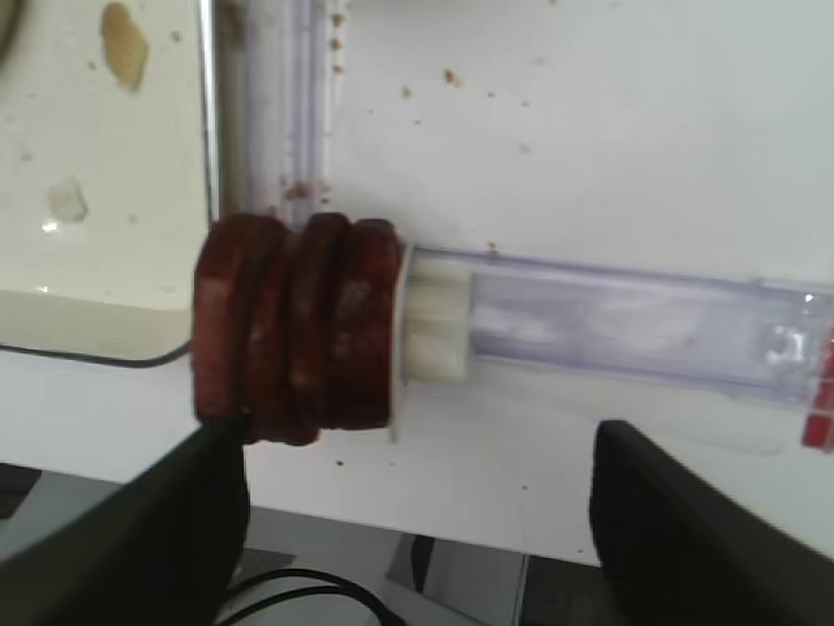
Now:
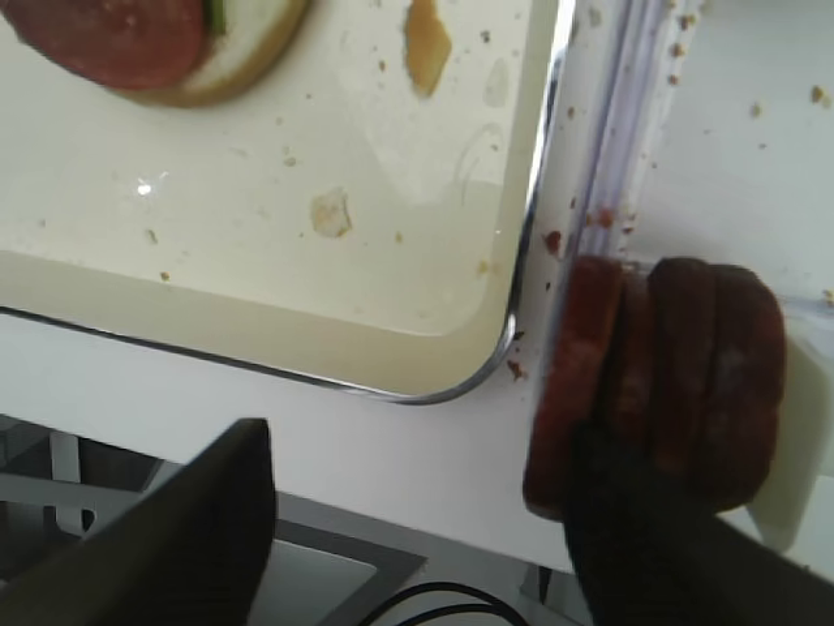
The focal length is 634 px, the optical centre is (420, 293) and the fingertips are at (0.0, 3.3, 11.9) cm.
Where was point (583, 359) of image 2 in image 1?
[214, 294]
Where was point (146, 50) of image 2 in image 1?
out of view
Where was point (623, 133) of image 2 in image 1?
[303, 117]
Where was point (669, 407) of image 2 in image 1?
[292, 330]
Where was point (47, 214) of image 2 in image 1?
out of view
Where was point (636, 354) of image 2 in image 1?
[264, 288]
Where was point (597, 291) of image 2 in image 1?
[229, 238]
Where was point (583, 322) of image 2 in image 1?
[213, 264]
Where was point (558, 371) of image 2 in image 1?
[198, 307]
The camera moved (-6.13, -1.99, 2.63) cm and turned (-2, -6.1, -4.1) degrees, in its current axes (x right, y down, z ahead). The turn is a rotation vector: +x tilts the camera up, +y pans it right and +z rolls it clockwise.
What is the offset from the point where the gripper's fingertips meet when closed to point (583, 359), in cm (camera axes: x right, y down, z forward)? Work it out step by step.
In image 1: (214, 294)
Lens distortion: small
Corrected for the turn = (214, 294) rotated by (2, 6.1, 4.1) degrees = (287, 260)
Disparity in x = 287 - 583 = -296 px
Pixels from centre = 287 - 420 = -133 px
Depth = (focal length * move right - pixels from centre * move ahead) / disparity = (634 * (-6.13) - (-133) * 2.63) / (-296) = (-3886.42 - (-349.79)) / (-296) = -3536.63 / (-296) = 11.9 cm
Right of the camera = (x - centre x) * depth / focal length = (583 - 420) * 11.9 / 634 = 3.1 cm
Down from the camera = (y - centre y) * depth / focal length = (359 - 293) * 11.9 / 634 = 1.2 cm
From the fingertips = (right, down, depth) - fingertips = (3.1, 1.2, 11.9) - (0.0, 3.3, 11.9) = (3.1, -2.1, 0.0) cm
Between the fingers? no
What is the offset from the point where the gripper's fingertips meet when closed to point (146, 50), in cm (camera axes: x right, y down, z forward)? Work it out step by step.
In image 1: out of view, so can't triangulate
Depth ≈ 15.7 cm
Right of the camera = (x - centre x) * depth / focal length = (146 - 420) * 15.7 / 634 = -6.8 cm
Down from the camera = (y - centre y) * depth / focal length = (50 - 293) * 15.7 / 634 = -6.0 cm
From the fingertips = (right, down, depth) - fingertips = (-6.8, -6.0, 15.7) - (0.0, 3.3, 11.9) = (-6.8, -9.3, 3.8) cm
Between the fingers? no
